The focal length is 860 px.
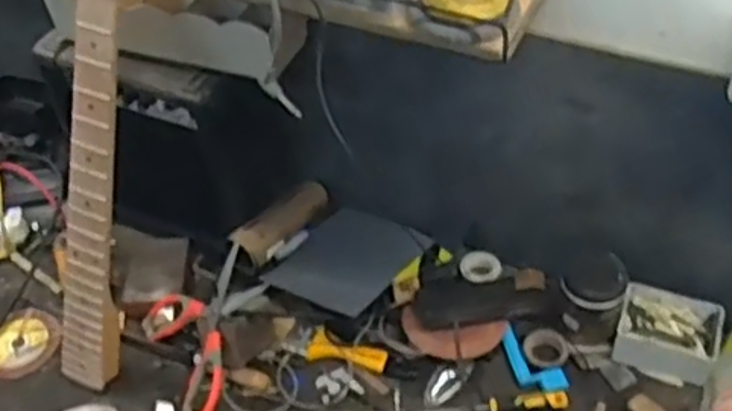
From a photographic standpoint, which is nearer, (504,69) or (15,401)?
(504,69)

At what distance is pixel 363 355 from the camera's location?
0.962m

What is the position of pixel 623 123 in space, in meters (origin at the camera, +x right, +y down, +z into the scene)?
(0.247, -0.078, 0.826)

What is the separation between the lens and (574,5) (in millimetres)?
777

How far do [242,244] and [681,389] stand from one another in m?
0.504

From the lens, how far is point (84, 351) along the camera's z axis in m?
0.955

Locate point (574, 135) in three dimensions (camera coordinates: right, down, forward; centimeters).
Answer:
(20.9, -7.0, 86.5)

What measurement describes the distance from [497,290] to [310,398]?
24.8 centimetres

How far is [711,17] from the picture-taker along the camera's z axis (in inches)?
28.61

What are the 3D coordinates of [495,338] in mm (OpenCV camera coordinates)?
(143, 147, 951)

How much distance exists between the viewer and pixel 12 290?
3.536 ft

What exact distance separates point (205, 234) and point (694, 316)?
1.876ft

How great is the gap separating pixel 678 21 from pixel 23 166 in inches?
32.32

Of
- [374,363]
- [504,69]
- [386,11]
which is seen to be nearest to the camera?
[386,11]

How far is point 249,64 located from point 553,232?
38.4cm

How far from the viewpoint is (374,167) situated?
1.021 m

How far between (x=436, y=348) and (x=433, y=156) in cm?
21.5

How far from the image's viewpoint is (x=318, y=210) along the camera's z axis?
1079 millimetres

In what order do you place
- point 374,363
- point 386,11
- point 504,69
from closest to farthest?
point 386,11, point 504,69, point 374,363

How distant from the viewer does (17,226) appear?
3.644ft

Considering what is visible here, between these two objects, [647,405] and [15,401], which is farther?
[15,401]

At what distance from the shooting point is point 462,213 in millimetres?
1017

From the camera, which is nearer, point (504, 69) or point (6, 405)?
point (504, 69)
